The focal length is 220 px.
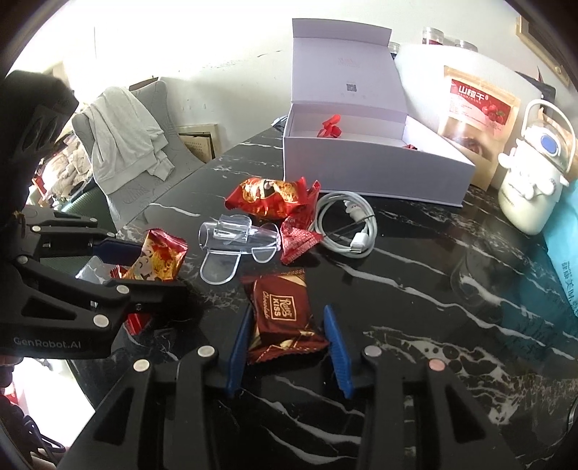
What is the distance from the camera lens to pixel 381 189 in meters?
0.212

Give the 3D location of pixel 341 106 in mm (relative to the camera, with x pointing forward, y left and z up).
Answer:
(329, -97, 256)

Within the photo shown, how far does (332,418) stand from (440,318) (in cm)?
9.6

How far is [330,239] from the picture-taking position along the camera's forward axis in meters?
0.162

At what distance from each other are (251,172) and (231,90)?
26.24 inches

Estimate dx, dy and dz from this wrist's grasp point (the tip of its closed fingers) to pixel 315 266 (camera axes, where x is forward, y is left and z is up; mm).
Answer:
(28, -19, 25)

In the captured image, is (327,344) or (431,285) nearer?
(327,344)

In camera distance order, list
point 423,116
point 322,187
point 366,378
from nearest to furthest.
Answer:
point 366,378
point 322,187
point 423,116

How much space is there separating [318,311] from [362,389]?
0.072 metres

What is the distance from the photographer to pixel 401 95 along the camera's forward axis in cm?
31.4

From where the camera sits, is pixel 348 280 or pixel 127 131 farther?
pixel 127 131

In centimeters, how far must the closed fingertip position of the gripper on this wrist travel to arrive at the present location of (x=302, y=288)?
1.6

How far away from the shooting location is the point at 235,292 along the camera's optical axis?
0.143m

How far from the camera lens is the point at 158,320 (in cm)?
12.7

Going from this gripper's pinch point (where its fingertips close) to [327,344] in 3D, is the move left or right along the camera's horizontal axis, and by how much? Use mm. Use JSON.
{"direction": "right", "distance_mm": 19}

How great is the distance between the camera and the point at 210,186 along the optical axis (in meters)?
0.242

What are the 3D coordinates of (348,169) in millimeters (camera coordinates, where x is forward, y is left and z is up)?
(199, -59, 78)

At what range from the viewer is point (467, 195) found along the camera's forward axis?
233 millimetres

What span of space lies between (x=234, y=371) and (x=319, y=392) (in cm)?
5.3

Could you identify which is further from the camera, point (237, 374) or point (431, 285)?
point (431, 285)

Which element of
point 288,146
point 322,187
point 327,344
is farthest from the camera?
point 322,187

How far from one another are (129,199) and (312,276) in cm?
77.4

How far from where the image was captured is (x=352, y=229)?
184 mm

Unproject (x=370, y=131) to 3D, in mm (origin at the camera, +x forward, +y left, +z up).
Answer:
(355, -155, 223)

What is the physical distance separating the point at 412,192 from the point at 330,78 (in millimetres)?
291

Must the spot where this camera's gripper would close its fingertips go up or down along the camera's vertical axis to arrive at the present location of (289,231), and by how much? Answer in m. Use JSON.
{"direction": "up", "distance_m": 0.051}

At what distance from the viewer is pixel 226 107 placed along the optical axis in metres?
0.722
